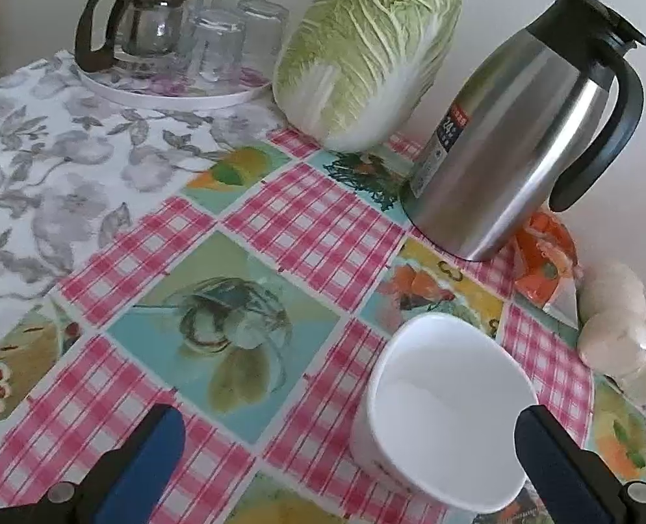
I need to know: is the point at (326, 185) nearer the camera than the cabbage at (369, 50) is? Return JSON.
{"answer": false}
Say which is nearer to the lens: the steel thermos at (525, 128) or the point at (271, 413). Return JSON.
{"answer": "point at (271, 413)"}
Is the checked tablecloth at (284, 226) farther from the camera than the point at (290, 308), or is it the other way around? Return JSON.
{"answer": "checked tablecloth at (284, 226)"}
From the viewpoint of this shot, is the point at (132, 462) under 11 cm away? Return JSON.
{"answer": true}
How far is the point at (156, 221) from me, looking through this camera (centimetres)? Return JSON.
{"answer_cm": 28.0}
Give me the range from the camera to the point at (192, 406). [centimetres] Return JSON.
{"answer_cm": 20.7}
